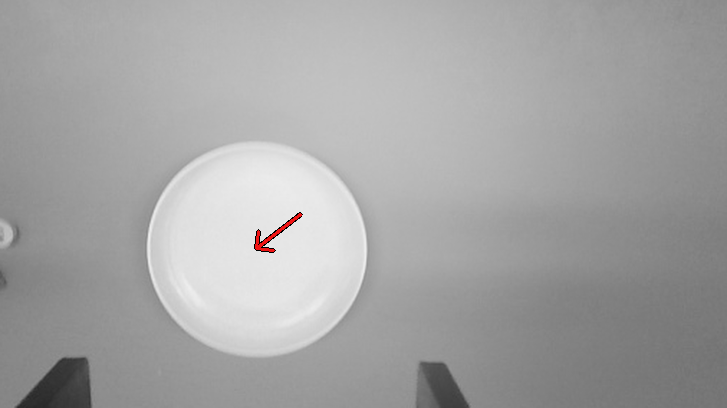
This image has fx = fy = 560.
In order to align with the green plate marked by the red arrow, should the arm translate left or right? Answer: Left.
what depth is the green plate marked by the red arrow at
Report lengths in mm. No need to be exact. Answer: 523 millimetres.
